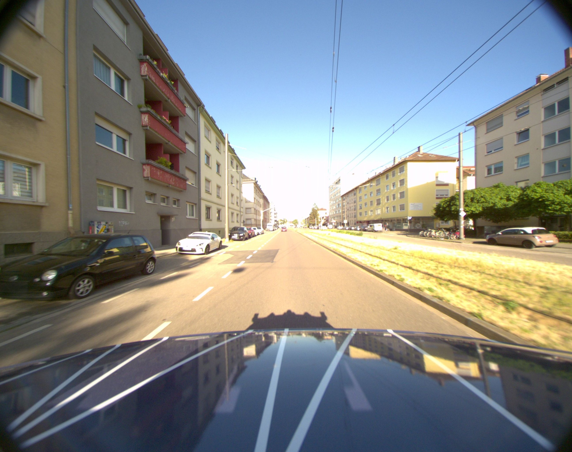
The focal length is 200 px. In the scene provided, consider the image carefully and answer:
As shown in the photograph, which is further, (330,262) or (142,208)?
(142,208)

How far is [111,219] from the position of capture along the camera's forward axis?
10.2 metres

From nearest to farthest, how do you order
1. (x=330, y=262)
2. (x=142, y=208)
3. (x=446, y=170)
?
(x=330, y=262) → (x=142, y=208) → (x=446, y=170)

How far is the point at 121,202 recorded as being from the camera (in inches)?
452

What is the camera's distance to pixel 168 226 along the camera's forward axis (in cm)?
1535

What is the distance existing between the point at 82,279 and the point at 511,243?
78.8ft

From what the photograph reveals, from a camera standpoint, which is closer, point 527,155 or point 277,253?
point 277,253

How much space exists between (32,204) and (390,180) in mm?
56073

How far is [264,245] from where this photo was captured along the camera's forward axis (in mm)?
18022

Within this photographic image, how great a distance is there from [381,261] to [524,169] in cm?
2731

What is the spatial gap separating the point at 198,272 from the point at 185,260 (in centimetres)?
323

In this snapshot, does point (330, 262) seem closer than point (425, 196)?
Yes

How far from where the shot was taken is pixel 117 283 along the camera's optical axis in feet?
19.0

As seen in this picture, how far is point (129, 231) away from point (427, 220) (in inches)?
2061

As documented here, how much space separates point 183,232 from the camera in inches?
679

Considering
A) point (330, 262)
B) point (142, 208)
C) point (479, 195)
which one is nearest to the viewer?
point (330, 262)

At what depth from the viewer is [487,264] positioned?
22.0 ft

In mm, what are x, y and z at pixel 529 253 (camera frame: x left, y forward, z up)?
(-14119, 11703, -1448)

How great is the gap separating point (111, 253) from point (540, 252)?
22.4m

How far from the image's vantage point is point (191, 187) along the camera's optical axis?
18760 mm

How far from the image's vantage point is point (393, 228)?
1944 inches

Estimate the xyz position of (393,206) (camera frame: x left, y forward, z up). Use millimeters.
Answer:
(-25920, 48924, 5168)

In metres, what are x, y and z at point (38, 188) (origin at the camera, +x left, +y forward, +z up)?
(9.11, 7.35, 1.44)
